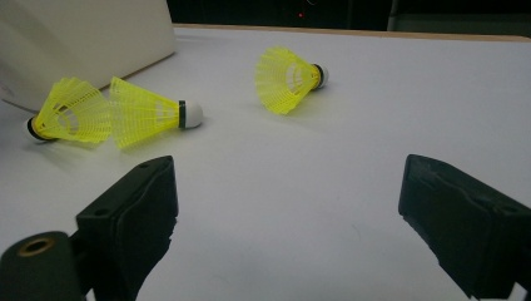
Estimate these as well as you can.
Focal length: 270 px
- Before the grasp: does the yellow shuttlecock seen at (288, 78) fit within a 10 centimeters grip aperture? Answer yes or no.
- yes
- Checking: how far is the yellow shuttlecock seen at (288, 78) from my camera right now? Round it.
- 30 centimeters
